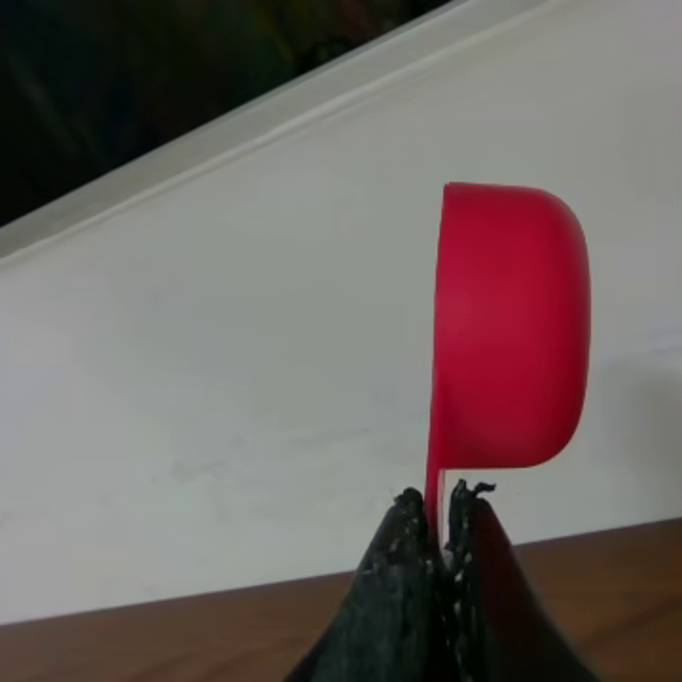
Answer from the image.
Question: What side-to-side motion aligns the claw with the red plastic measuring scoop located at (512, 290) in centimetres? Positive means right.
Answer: +1.3

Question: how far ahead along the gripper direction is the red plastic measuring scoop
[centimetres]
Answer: 1.6

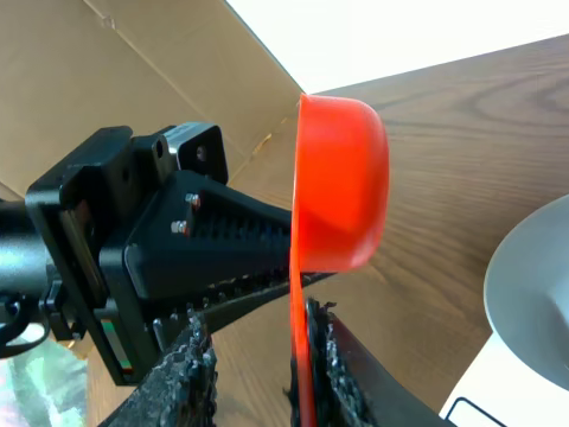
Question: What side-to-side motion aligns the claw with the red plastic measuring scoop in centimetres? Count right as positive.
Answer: +2.6

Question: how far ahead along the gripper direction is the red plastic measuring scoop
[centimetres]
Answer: 3.2

